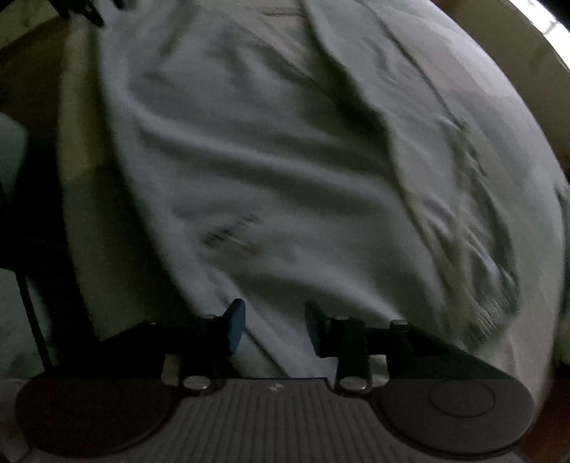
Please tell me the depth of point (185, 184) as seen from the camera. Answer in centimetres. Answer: 20.0 centimetres
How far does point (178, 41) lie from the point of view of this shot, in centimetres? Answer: 23.9 centimetres
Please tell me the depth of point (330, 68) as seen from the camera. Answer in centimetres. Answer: 28.2 centimetres
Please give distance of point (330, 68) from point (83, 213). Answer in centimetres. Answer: 32.2 centimetres
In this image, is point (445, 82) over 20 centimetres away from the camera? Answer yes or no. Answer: yes
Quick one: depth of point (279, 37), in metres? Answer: 0.284 metres
